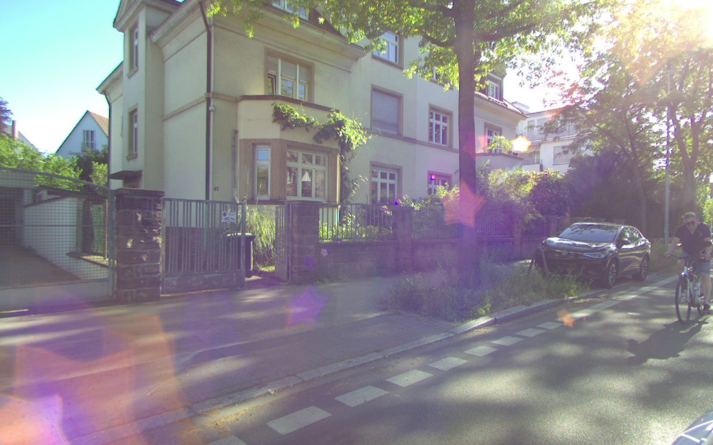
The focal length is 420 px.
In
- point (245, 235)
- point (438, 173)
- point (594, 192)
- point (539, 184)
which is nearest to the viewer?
point (245, 235)

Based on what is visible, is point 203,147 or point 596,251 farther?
point 203,147

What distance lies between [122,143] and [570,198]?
22737mm

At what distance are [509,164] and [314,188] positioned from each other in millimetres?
13624

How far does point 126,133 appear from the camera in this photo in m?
17.3

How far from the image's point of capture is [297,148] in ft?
45.8

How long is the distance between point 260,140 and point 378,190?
650cm

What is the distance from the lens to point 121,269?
682 centimetres

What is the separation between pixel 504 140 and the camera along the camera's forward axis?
924 inches

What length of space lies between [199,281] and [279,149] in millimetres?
6374

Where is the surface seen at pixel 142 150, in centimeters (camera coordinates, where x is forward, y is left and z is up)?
(1587, 804, 260)

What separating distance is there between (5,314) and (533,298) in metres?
8.56

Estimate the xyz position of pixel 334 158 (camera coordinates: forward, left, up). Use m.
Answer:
(14.85, 0.77, 2.18)

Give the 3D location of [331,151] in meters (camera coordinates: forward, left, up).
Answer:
(14.82, 0.86, 2.40)

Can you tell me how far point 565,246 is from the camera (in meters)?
10.9

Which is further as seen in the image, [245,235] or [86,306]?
[245,235]

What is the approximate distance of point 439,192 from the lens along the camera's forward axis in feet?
61.8

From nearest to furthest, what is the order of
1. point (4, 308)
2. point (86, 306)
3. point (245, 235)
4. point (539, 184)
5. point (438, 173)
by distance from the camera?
1. point (4, 308)
2. point (86, 306)
3. point (245, 235)
4. point (438, 173)
5. point (539, 184)

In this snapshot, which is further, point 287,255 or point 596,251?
point 596,251

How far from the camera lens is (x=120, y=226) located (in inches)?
273

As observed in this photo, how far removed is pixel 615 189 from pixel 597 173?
54.4 inches

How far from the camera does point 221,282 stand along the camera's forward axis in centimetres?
819

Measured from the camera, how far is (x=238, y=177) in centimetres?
1363
